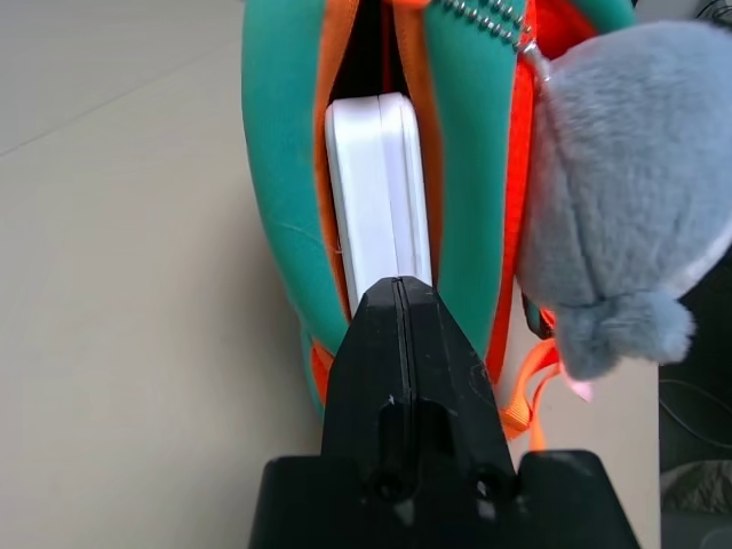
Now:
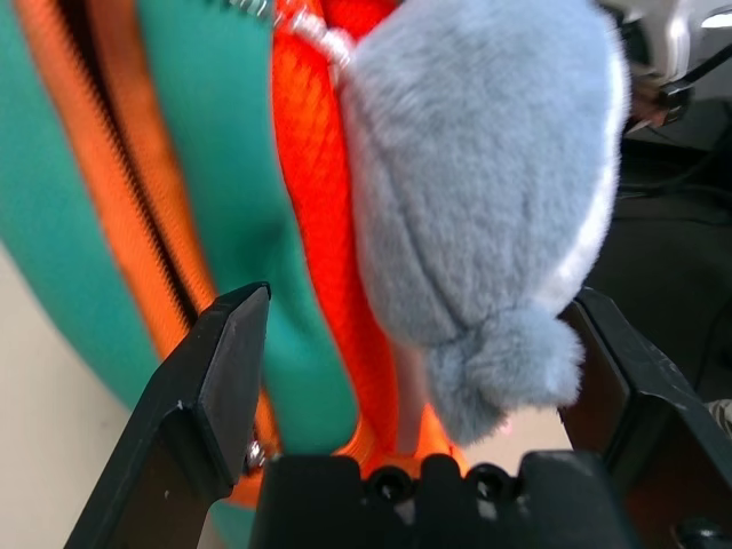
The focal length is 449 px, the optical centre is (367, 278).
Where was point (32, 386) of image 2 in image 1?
[182, 300]
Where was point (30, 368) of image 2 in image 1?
[181, 286]
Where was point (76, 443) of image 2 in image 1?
[212, 352]
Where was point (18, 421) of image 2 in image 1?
[172, 325]
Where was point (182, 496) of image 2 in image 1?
on the gripper
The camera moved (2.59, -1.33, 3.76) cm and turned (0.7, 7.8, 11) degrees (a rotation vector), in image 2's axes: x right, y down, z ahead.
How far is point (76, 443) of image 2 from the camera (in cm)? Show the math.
Same point in image 1: (212, 352)
Lens distortion: small
Without the rotation = (212, 352) rotated by (-0.7, -7.8, -11) degrees = (159, 398)
Parallax in x = 159 - 76 = 83 px
Pixels from centre = 159 - 367 = -208 px
Depth = (focal length * move right - pixels from centre * move ahead) / parallax = (449 * 2.59 - (-208) * 3.76) / 83 = (1162.91 - (-782.08)) / 83 = 1944.99 / 83 = 23.4 cm
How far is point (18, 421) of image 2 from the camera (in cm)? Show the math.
Same point in image 1: (172, 325)
Lens distortion: small
Without the rotation = (172, 325) rotated by (-0.7, -7.8, -11) degrees = (109, 379)
Parallax in x = 109 - 18 = 91 px
Pixels from centre = 109 - 367 = -258 px
Depth = (focal length * move right - pixels from centre * move ahead) / parallax = (449 * 2.59 - (-258) * 3.76) / 91 = (1162.91 - (-970.08)) / 91 = 2132.99 / 91 = 23.4 cm
